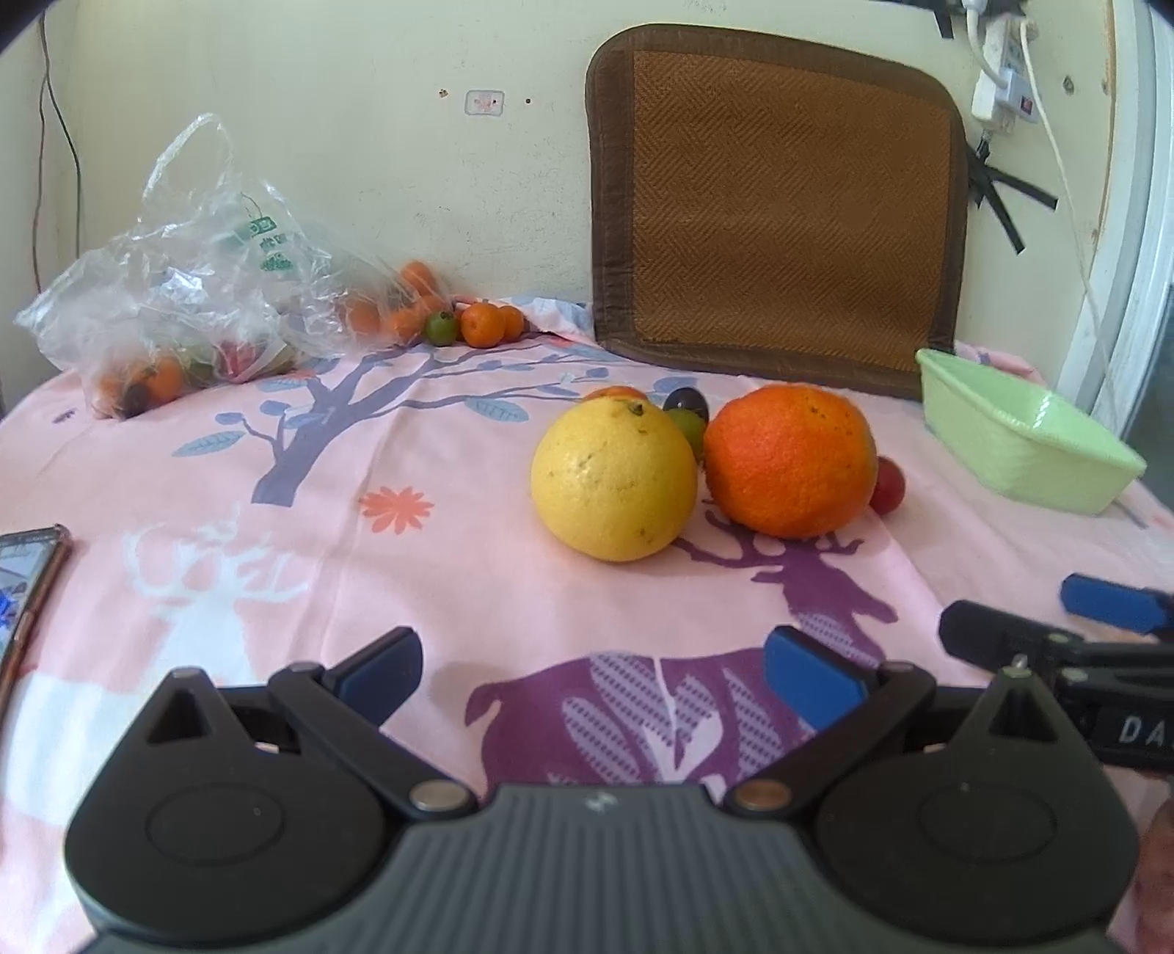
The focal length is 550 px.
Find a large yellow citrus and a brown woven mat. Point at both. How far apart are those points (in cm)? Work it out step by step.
Large yellow citrus: pixel (614, 478), depth ≈ 18.5 cm
Brown woven mat: pixel (786, 213), depth ≈ 43.5 cm
Gap in the image plane ≈ 31.1 cm
Depth gap = 43.5 - 18.5 = 25.0 cm
Straight-line distance = √(gap in the image plane² + depth gap²) = √(31.1² + 25.0²) = 39.9 cm
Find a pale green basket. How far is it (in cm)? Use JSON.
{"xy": [1028, 446], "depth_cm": 26.1}
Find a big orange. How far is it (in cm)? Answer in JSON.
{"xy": [790, 460], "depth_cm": 19.7}
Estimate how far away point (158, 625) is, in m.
0.149
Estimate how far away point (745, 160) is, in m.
0.412
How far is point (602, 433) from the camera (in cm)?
18.9
